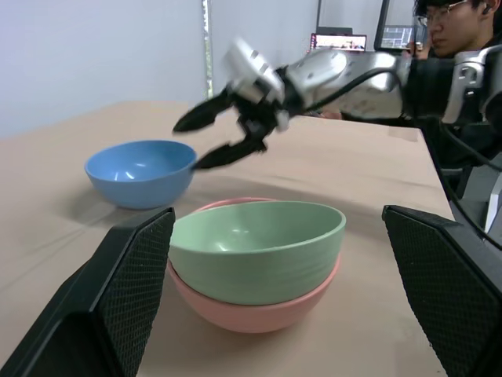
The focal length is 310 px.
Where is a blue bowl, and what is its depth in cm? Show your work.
Pixel: (149, 181)
Opposite edges: (89, 178), (192, 172)
Size in pixels = sqrt((192 - 89)^2 + (178 - 172)^2) = 103 px
Physical size: about 11.8 cm
Depth = focal length * physical size / size in pixels = 310 * 11.8 / 103 = 35.5 cm
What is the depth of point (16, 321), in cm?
24.1
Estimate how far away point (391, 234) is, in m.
0.099
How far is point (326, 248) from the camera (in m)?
0.191
